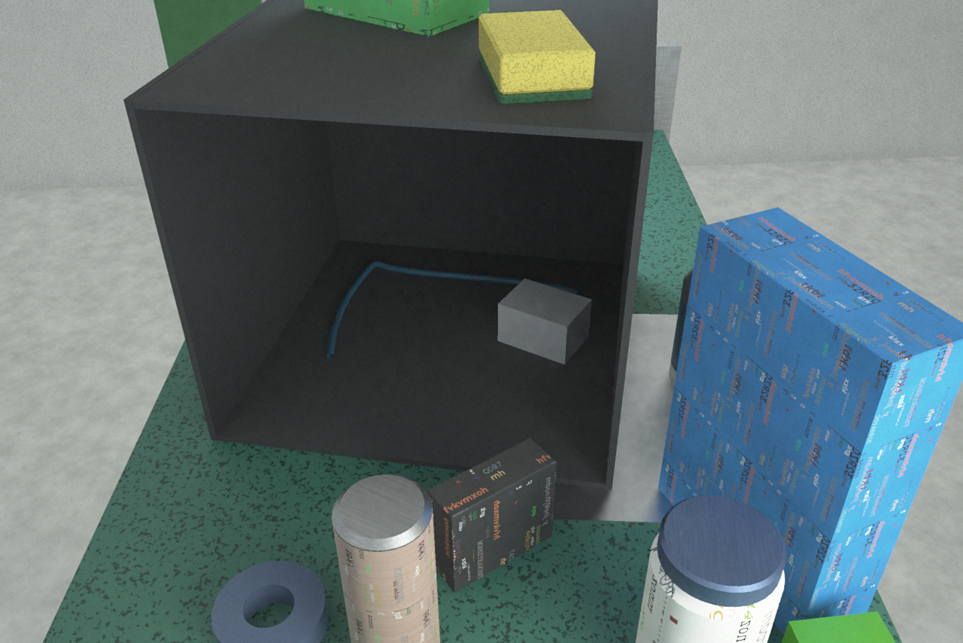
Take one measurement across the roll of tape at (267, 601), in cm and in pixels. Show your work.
True size ≈ 7.0 cm
Opposite edges: (214, 601), (326, 601)
Size in pixels = 326 − 214 = 112 px
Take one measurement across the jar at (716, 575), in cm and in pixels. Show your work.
True size ≈ 6.5 cm
Opposite edges: (649, 564), (783, 586)
Size in pixels = √((783 − 649)² + (586 − 564)²) = 136 px
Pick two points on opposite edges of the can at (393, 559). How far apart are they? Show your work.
True size ≈ 5.1 cm
Opposite edges: (339, 562), (435, 557)
Size in pixels = √((435 − 339)² + (562 − 557)²) = 96 px
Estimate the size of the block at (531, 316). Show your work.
True size ≈ 8.7 cm
Opposite edges: (498, 306), (588, 335)
Size in pixels = √((588 − 498)² + (335 − 306)²) = 95 px
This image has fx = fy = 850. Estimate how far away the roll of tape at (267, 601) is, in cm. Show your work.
Depth = focal length × true size ÷ size in pixels = 850 × 7.0 ÷ 112 = 53.1 cm
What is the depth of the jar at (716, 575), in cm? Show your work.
Depth = focal length × true size ÷ size in pixels = 850 × 6.5 ÷ 136 = 40.6 cm
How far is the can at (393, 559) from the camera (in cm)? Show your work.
Depth = focal length × true size ÷ size in pixels = 850 × 5.1 ÷ 96 = 45.2 cm
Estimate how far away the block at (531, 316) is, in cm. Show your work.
Depth = focal length × true size ÷ size in pixels = 850 × 8.7 ÷ 95 = 77.8 cm
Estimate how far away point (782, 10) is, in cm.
286.1
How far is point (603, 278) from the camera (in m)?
0.87
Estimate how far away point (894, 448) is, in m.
0.44
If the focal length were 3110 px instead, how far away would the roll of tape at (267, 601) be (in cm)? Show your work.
Depth = focal length × true size ÷ size in pixels = 3110 × 7.0 ÷ 112 = 194.4 cm
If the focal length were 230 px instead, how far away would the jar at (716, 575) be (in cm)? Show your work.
Depth = focal length × true size ÷ size in pixels = 230 × 6.5 ÷ 136 = 11.0 cm
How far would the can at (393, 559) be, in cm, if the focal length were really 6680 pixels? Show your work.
Depth = focal length × true size ÷ size in pixels = 6680 × 5.1 ÷ 96 = 354.9 cm
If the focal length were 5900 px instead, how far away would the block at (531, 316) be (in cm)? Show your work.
Depth = focal length × true size ÷ size in pixels = 5900 × 8.7 ÷ 95 = 540.3 cm
